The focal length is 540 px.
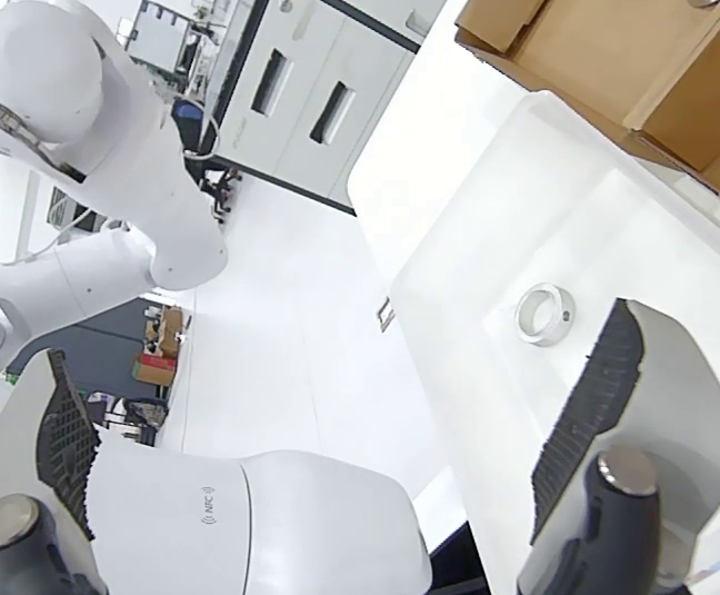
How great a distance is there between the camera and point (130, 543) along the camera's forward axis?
413 millimetres

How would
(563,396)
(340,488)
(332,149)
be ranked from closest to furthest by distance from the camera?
(563,396) → (340,488) → (332,149)

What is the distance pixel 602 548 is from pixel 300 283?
123.06 inches

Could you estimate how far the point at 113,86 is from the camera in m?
0.38

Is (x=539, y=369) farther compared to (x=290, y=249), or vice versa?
(x=290, y=249)

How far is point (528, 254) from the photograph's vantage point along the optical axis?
0.47m

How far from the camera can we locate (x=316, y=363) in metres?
2.69

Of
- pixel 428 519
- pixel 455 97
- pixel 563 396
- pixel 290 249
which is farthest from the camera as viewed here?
pixel 290 249

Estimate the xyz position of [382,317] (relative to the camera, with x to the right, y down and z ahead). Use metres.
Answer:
(0.068, 0.082, 2.188)

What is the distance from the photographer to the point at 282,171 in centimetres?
108.4

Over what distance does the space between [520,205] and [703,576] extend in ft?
0.93

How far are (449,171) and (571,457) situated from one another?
1.922ft

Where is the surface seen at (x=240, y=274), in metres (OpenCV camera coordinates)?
(-0.999, -0.185, 4.261)

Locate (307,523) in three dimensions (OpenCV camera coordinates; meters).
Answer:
(-0.053, 0.208, 0.482)

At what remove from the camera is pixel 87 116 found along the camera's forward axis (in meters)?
0.36

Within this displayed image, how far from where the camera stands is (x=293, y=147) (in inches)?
41.84

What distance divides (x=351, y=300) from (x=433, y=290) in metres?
2.01

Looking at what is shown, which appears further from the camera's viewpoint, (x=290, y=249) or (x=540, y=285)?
(x=290, y=249)

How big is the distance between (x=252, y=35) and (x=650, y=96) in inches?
31.21

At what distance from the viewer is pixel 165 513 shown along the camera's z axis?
442 mm

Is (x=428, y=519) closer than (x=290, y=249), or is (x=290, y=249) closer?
(x=428, y=519)

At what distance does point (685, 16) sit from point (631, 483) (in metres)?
0.45

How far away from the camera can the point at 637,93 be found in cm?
41.5
